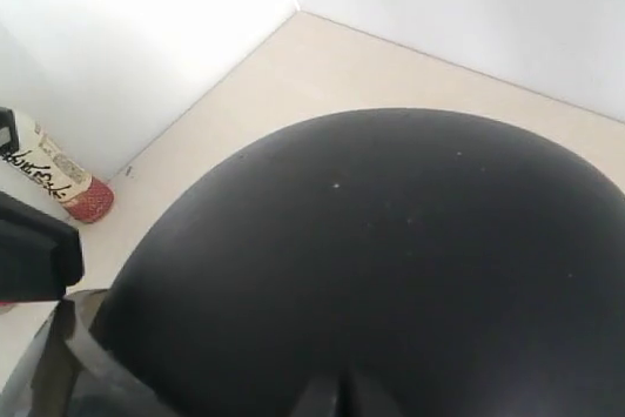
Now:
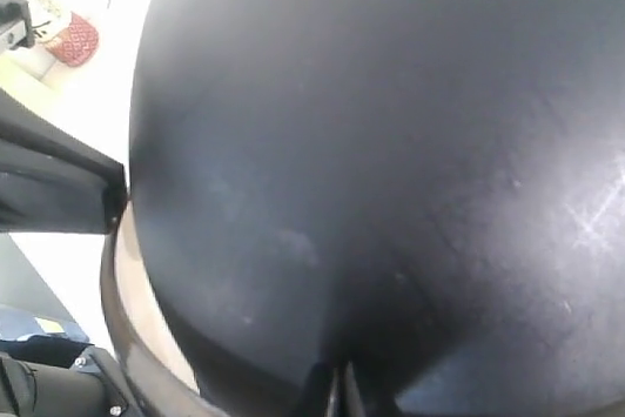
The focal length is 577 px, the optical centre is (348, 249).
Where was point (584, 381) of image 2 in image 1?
out of view
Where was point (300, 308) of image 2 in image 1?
out of view
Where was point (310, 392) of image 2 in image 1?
on the gripper
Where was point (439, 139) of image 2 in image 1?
out of view
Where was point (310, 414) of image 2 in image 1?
on the gripper
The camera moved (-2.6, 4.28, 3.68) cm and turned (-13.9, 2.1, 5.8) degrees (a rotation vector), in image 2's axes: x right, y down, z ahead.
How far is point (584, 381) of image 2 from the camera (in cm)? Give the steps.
In image 1: out of view, so can't triangulate
Estimated depth ≈ 11.8 cm
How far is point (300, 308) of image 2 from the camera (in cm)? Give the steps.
In image 1: out of view, so can't triangulate
Estimated depth ≈ 12.0 cm
